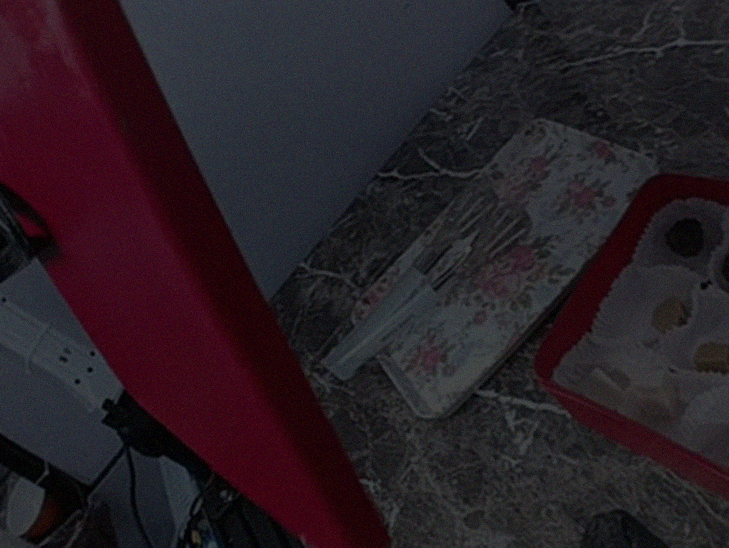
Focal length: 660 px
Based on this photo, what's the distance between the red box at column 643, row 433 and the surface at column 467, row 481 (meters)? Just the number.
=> 0.170
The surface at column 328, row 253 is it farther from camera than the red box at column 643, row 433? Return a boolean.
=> true
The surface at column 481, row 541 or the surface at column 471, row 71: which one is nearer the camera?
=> surface at column 481, row 541
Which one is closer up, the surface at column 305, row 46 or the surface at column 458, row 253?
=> surface at column 458, row 253
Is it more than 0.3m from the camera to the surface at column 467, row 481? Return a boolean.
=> true
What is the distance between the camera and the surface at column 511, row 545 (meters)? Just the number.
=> 0.421
